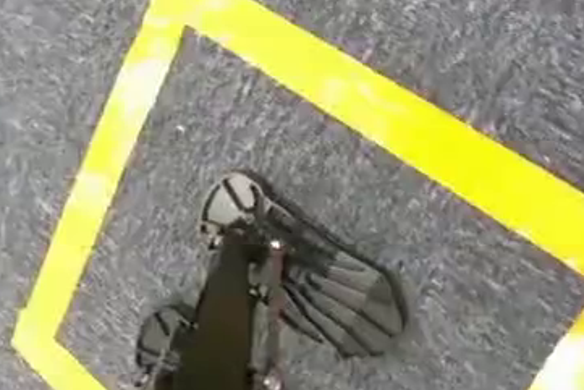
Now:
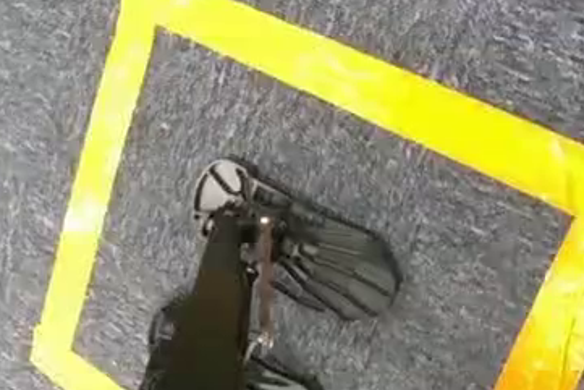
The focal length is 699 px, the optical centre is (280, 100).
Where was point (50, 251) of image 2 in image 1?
[46, 236]
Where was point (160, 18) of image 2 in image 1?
[191, 18]
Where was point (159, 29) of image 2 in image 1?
[187, 29]
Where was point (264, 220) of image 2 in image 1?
[275, 244]
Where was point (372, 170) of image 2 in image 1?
[393, 207]
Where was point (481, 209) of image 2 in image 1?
[501, 264]
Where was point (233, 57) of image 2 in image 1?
[262, 69]
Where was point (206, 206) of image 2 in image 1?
[215, 218]
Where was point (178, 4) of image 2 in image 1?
[211, 6]
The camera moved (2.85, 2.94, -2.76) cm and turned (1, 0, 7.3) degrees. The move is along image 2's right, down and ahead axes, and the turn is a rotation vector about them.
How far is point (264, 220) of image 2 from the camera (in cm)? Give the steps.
Match in image 1: (275, 244)
Lens distortion: small
Without the rotation = (275, 244) rotated by (-1, 0, -7.3) degrees = (294, 256)
Shift in y = 256 - 220 = 36 px
Pixels from centre = 256 - 100 = 156 px
Depth = (focal length · move down - pixels from centre · move ahead) / shift = (699 · 2.94 - 156 · (-2.76)) / 36 = (2055.06 - (-430.56)) / 36 = 2485.62 / 36 = 69.0 cm
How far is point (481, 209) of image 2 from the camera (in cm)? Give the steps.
Match in image 1: (501, 264)
Lens distortion: small
Without the rotation = (501, 264) rotated by (-1, 0, -7.3) degrees = (522, 247)
Shift in x = 522 - 481 = 41 px
Pixels from centre = 522 - 280 = 242 px
Depth = (focal length · move right - pixels from centre · move ahead) / shift = (699 · 2.85 - 242 · (-2.76)) / 41 = (1992.15 - (-667.92)) / 41 = 2660.07 / 41 = 64.9 cm
